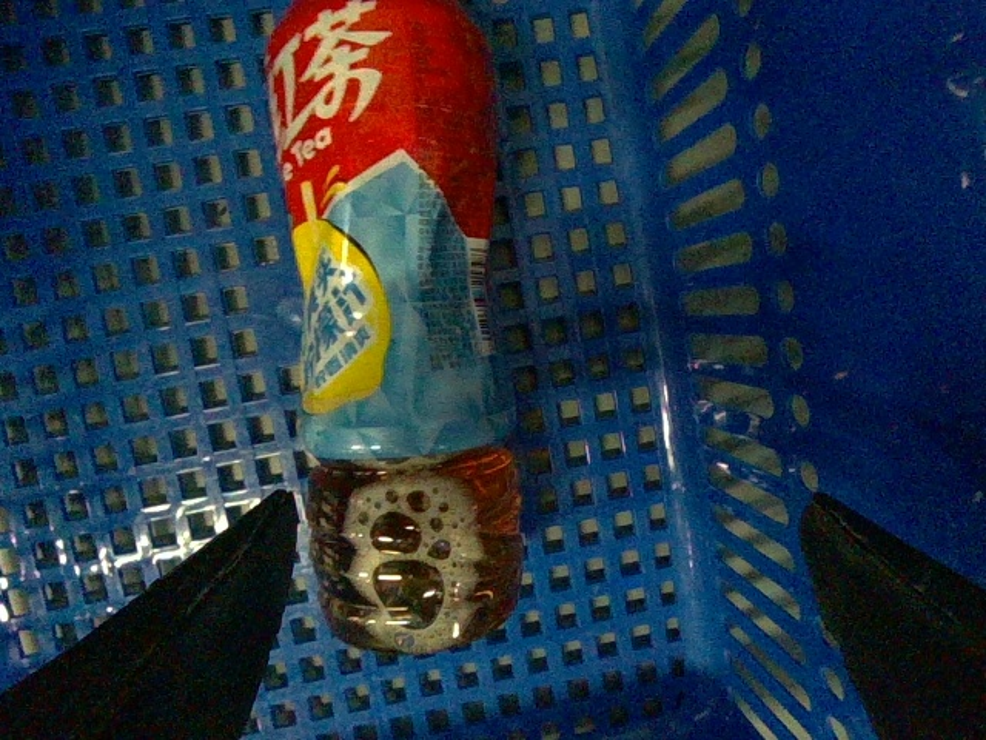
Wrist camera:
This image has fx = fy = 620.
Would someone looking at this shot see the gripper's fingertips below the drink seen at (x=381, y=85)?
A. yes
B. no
A. yes
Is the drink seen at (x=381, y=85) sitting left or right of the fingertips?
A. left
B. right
A. left
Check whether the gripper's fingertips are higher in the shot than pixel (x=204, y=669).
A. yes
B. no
A. yes
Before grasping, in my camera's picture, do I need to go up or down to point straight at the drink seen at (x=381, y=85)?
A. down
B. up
B. up
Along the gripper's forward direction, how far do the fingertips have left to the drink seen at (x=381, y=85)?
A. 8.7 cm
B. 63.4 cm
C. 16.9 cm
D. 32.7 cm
A. 8.7 cm
